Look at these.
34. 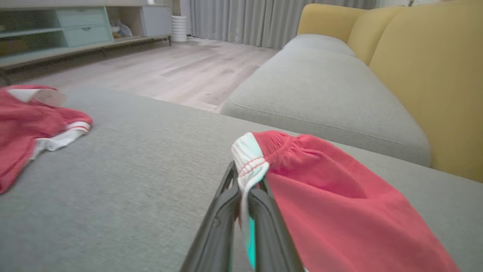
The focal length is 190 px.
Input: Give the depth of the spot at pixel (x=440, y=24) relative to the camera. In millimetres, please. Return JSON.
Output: {"value_mm": 571}
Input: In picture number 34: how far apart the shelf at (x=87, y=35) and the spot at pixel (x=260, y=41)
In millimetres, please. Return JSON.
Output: {"value_mm": 2497}
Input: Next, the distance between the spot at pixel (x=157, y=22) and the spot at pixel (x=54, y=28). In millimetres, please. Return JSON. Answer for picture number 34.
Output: {"value_mm": 1170}
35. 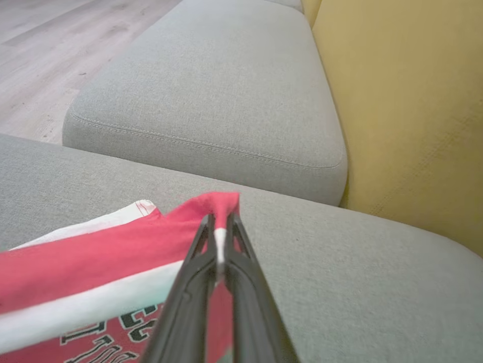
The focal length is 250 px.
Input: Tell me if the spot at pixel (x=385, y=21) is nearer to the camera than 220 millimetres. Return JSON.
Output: {"value": false}
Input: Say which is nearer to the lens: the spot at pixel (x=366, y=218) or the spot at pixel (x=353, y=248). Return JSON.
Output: {"value": "spot at pixel (x=353, y=248)"}
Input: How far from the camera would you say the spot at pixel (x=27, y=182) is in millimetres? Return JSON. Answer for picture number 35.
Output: {"value_mm": 256}
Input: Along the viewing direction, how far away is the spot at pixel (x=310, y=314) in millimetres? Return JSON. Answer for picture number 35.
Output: {"value_mm": 220}
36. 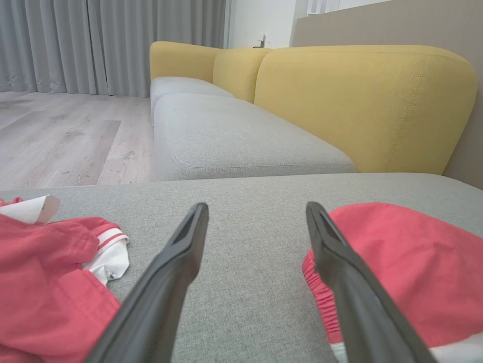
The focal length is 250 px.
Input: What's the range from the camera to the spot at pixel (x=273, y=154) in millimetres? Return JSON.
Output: {"value_mm": 662}
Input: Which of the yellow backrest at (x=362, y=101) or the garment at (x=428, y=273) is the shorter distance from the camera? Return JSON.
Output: {"value": "garment"}
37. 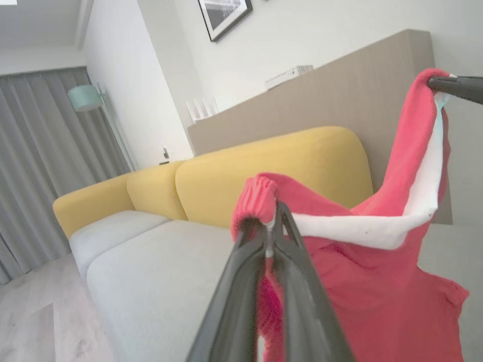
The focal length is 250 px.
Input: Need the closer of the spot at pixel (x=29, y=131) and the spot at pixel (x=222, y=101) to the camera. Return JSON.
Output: {"value": "spot at pixel (x=222, y=101)"}
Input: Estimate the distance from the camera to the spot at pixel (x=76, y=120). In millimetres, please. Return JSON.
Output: {"value_mm": 3164}
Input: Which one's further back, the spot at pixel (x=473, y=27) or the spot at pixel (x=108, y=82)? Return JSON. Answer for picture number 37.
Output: {"value": "spot at pixel (x=108, y=82)"}
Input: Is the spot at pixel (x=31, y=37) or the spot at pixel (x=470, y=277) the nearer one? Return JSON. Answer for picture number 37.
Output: {"value": "spot at pixel (x=470, y=277)"}
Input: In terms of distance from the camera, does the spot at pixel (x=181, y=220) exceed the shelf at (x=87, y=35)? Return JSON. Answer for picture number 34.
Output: {"value": false}
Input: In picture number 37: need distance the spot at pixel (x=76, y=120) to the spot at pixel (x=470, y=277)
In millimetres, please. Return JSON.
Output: {"value_mm": 3767}
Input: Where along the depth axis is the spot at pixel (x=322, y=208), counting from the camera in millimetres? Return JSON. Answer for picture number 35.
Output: {"value_mm": 336}
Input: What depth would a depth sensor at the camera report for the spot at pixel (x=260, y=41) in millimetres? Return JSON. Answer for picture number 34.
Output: {"value_mm": 3226}
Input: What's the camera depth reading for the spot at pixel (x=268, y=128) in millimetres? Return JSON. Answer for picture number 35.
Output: {"value_mm": 475}
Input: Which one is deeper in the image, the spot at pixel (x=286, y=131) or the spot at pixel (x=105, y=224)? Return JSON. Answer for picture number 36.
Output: {"value": "spot at pixel (x=286, y=131)"}
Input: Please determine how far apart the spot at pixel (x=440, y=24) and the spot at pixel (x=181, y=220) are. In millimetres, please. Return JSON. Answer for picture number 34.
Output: {"value_mm": 951}
